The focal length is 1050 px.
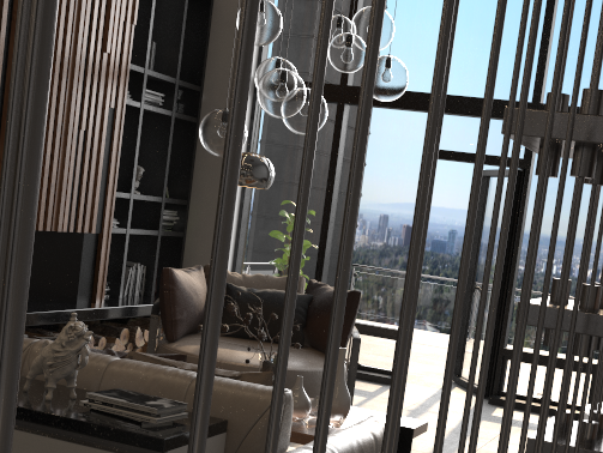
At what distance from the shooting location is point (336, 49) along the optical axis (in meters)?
4.98

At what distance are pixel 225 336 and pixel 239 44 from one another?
730cm

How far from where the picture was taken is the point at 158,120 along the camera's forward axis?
30.5ft

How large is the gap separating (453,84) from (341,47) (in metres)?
4.25

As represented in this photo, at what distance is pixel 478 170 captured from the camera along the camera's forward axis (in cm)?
72

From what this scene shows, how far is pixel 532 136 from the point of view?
3.69 feet

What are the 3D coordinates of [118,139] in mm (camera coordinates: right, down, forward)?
(-1404, -658, 8254)

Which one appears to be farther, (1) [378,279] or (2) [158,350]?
(1) [378,279]

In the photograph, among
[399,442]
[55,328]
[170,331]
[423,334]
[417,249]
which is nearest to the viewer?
[417,249]

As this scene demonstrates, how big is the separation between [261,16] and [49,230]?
9.41 feet

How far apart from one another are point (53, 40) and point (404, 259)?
8.95 meters

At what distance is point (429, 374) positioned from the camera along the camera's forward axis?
986 centimetres

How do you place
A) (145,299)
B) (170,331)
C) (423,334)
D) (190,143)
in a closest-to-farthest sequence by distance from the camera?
(170,331) → (145,299) → (190,143) → (423,334)

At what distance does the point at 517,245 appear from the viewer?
28.5ft

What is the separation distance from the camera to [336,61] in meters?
5.00

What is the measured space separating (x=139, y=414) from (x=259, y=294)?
447cm

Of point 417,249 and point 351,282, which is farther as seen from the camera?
point 351,282

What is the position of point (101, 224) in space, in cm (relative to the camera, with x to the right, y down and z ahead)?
(-153, -1, 819)

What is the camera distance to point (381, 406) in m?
7.84

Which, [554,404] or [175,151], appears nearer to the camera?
[554,404]

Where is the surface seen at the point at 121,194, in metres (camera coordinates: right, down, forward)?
(-1.45, -0.25, 8.67)

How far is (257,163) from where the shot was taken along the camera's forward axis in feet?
21.8

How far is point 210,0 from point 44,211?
3013 mm
